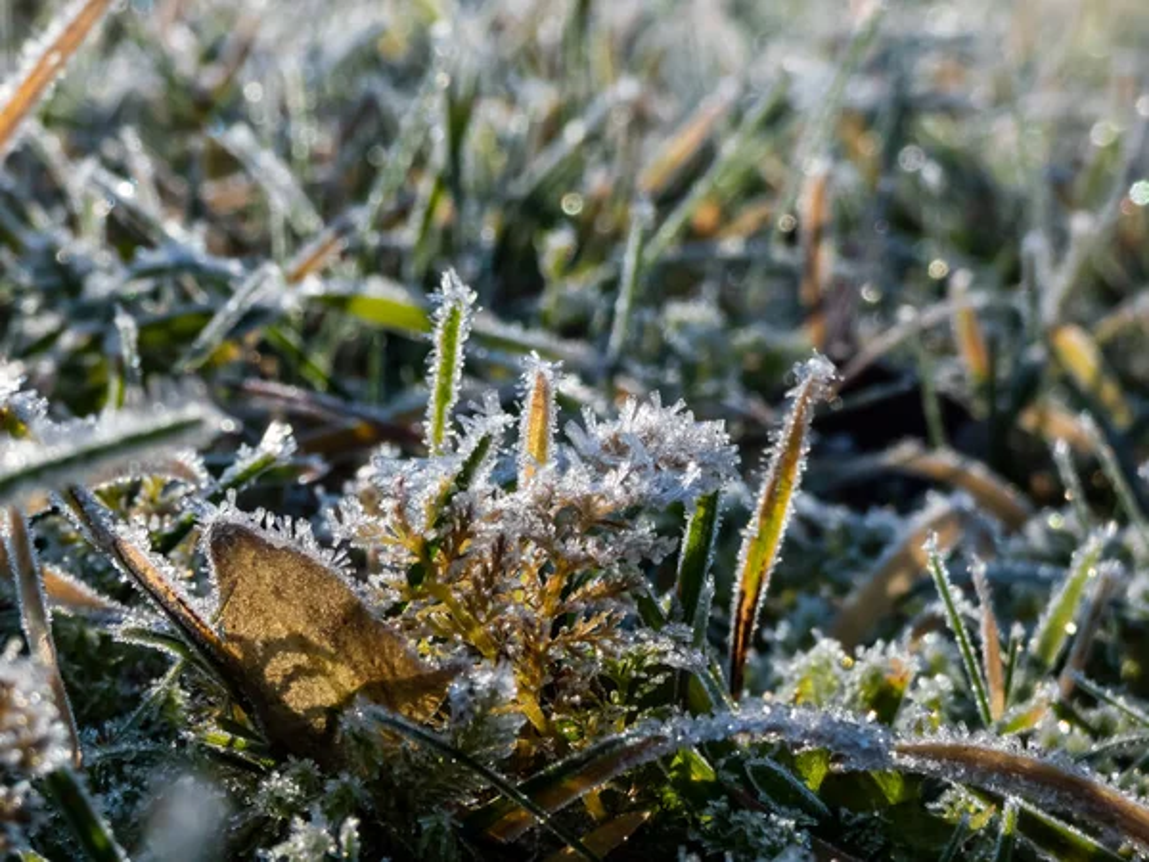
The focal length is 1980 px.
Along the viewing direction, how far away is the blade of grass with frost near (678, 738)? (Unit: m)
0.197

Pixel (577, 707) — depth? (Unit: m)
0.210

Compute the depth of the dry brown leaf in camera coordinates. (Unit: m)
0.205

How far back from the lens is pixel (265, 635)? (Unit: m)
0.206

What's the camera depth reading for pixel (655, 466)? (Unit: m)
0.206

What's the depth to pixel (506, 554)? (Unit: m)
0.202

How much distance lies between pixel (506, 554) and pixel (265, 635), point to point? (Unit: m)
0.027

